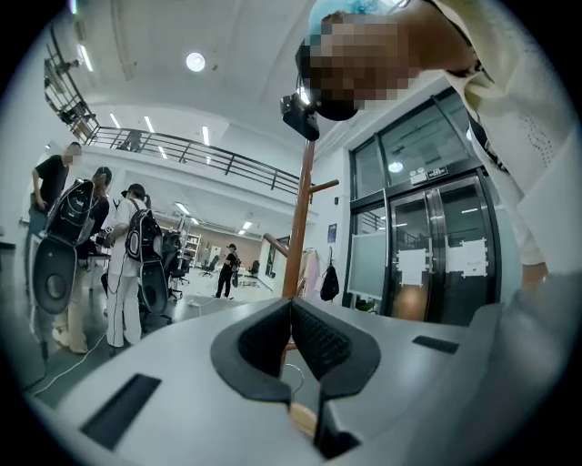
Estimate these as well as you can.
is pixel 330,171 nearer to camera compared to pixel 378,238
Return a boolean.
Answer: False
From this vantage point, how far off is pixel 374,143 in meters?
Answer: 3.06 metres.
Depth-wise, pixel 326,236 or pixel 237,294: which comes first?
Answer: Pixel 326,236.
How far is pixel 260,133 from me, looking through this camera in meters?
Answer: 3.97 metres.
Depth reading at pixel 259,157 in meters?
Answer: 3.91 metres.
